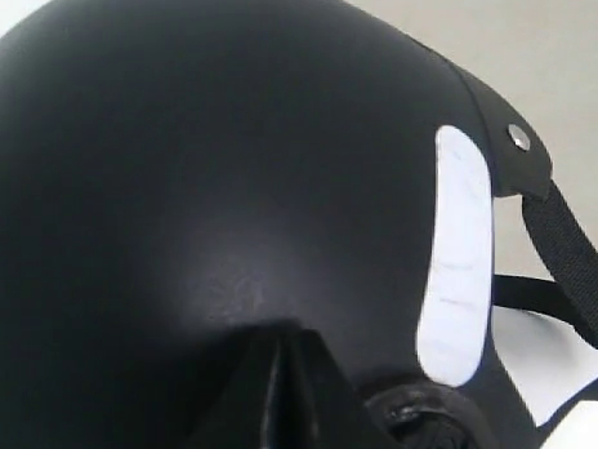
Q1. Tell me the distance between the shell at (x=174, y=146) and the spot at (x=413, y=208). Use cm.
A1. 5.0 centimeters

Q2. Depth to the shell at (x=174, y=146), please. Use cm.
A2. 12.0 centimeters

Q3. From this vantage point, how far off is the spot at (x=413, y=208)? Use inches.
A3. 5.2 inches

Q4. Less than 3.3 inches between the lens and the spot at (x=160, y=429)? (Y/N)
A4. N

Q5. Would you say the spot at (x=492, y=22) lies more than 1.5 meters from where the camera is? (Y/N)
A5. N

